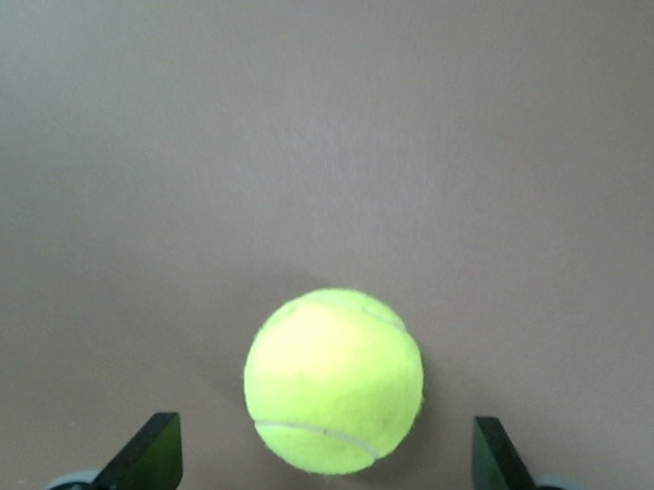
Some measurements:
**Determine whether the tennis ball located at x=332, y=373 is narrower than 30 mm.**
No

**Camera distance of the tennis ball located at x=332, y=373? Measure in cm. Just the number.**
17.9

